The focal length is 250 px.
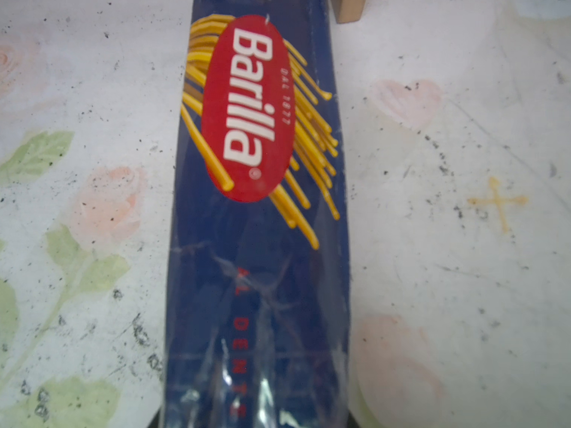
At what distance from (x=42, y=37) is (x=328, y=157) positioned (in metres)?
0.233

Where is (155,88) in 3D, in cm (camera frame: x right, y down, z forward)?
(-8.4, -7.5, 15.5)

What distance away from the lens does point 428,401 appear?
10.6 cm

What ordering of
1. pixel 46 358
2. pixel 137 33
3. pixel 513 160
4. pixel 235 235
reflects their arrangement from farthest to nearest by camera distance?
pixel 137 33
pixel 513 160
pixel 46 358
pixel 235 235

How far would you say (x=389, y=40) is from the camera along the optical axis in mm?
168

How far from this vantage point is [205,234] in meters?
0.067

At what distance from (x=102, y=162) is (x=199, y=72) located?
0.090 meters

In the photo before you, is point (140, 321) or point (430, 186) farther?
point (430, 186)

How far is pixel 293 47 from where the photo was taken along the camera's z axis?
108 millimetres

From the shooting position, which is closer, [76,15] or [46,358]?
[46,358]

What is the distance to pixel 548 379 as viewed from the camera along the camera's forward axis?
0.364ft

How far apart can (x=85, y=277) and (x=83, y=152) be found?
72mm

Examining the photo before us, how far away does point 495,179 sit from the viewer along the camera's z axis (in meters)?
0.139

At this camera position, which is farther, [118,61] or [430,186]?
[118,61]

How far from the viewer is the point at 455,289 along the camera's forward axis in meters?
0.121

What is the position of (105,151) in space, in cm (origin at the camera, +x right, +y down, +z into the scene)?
(-10.8, -3.5, 13.9)

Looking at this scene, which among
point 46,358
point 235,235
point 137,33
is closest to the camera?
point 235,235

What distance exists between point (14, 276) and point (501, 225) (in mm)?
245

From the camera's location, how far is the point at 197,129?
8.1 centimetres

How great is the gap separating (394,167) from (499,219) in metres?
0.051

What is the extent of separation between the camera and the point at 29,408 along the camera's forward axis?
9.5 cm

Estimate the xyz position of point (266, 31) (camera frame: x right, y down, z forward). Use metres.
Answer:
(-0.009, -0.070, 0.107)
